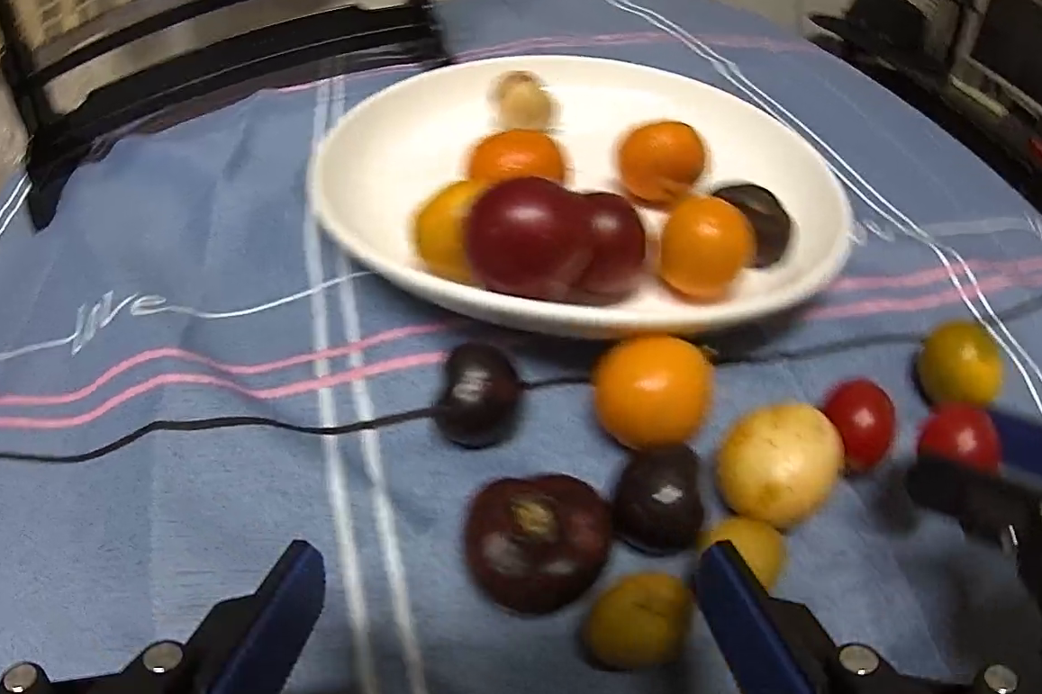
(1) At a constant speed, which of the dark chestnut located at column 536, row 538 or the big orange located at column 511, row 152 would the camera reach later if heading straight for it?
(A) the dark chestnut (B) the big orange
Solution: (B)
(2) Suppose a radar at the camera lens pinged once. Would the echo off the big orange located at column 511, row 152 arrive before the echo off the dark chestnut?
(A) yes (B) no
Solution: (B)
